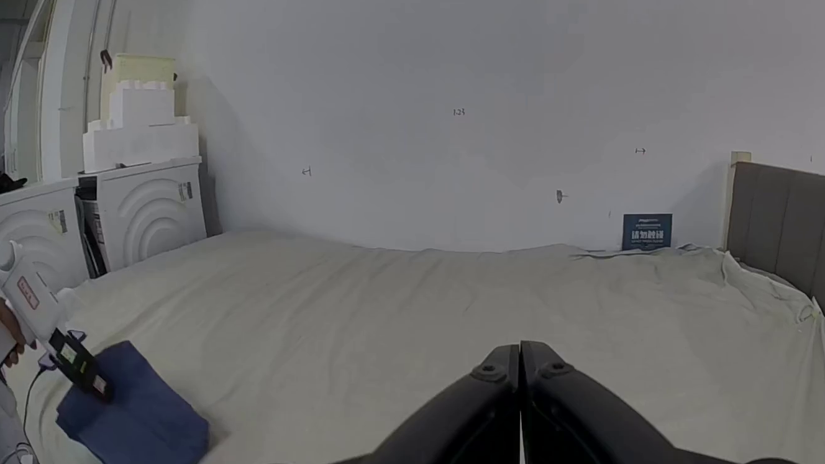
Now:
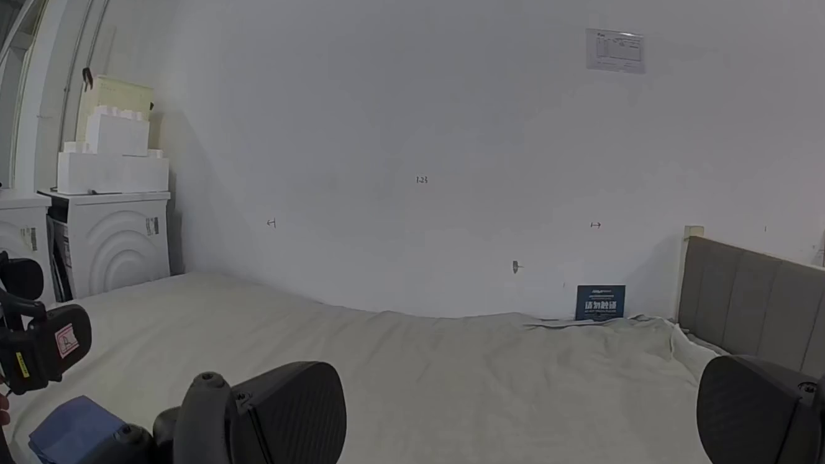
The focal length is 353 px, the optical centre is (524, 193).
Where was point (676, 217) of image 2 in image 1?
[721, 143]
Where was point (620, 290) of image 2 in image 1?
[666, 219]
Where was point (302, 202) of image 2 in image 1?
[336, 148]
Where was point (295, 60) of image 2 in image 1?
[318, 8]
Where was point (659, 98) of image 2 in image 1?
[698, 21]
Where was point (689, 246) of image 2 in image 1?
[736, 172]
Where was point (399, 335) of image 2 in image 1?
[443, 270]
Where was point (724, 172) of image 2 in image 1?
[768, 98]
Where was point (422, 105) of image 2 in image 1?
[454, 38]
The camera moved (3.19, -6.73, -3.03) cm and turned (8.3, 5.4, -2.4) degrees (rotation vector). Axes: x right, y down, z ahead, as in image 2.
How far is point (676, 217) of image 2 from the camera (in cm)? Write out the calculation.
In image 1: (721, 143)
Lens distortion: too large to triangulate
Depth: about 122.5 cm
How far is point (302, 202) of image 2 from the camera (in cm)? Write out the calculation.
In image 1: (336, 148)
Lens distortion: too large to triangulate
Depth: about 117.9 cm
